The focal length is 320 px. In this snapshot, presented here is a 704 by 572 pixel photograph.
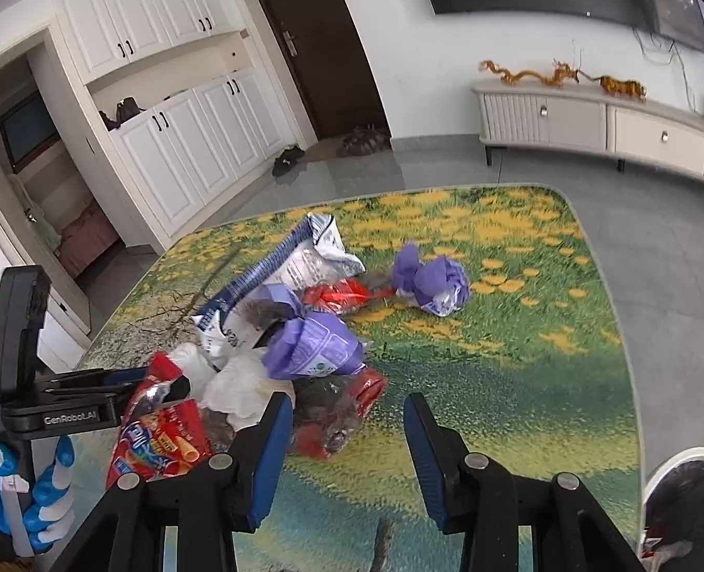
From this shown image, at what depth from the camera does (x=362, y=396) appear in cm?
13.7

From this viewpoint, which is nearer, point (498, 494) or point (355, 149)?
point (498, 494)

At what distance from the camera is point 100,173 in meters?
1.547

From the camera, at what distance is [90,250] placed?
261.8 cm

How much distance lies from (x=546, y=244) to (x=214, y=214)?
2.248 metres

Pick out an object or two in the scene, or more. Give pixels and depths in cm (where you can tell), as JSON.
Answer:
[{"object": "round white bin", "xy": [690, 514]}, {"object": "dark-and-red wrapper", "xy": [332, 416], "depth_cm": 13.9}, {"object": "red snack bag", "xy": [161, 442], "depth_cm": 13.4}]

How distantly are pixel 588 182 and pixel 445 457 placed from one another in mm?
1553

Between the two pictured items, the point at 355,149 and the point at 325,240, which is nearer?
the point at 325,240

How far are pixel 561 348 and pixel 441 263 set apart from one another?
8.9 centimetres

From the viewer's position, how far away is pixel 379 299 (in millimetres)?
235

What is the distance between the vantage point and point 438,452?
75mm

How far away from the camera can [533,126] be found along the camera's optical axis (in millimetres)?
1152

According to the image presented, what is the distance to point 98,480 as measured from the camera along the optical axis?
0.173 meters

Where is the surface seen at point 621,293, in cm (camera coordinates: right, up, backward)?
(75.1, 0.5, -65.6)

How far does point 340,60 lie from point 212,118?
1.102 m

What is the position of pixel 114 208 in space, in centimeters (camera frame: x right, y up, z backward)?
(-171.7, 62.5, -181.5)

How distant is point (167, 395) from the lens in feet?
0.538

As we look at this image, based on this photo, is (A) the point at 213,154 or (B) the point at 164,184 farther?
(A) the point at 213,154
